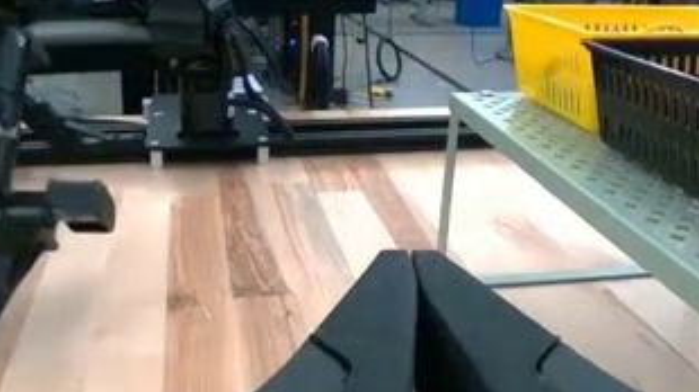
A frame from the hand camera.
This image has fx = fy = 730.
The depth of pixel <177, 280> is 52.0 centimeters.
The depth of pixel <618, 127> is 35.7 centimeters.
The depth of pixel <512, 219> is 64.0 centimeters.
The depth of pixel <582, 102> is 39.9 centimeters.
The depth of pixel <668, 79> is 30.6 centimeters.
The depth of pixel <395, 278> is 9.4 centimeters.
